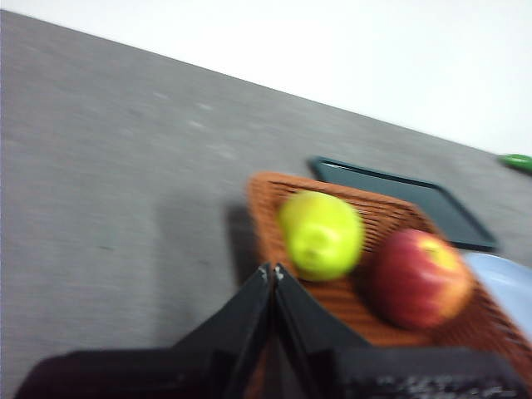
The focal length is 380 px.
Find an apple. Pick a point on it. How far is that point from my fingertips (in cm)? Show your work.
Where the fingertips would meet: at (272, 276), depth: about 13.3 cm
Apple: at (322, 228), depth: about 27.0 cm
Ahead = object depth - fingertip depth = 27.0 - 13.3 = 13.7 cm
Right of the fingertips: about 3.6 cm
Down from the fingertips: about -0.7 cm
Total distance = sqrt(ahead^2 + right^2 + down^2) = sqrt(13.7^2 + 3.6^2 + (-0.7)^2) = 14.2 cm
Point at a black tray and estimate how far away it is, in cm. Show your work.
Position in the image: (457, 222)
Edge pixels: (334, 159), (495, 239)
Size in the image = sqrt((495 - 334)^2 + (239 - 159)^2) = 180 px
Actual size: about 26.4 cm
Depth = focal length * actual size / size in the image = 380 * 26.4 / 180 = 55.7 cm
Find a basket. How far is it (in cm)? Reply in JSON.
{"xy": [483, 327], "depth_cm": 29.5}
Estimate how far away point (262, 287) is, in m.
0.110
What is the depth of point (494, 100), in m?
0.954
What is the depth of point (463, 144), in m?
1.016
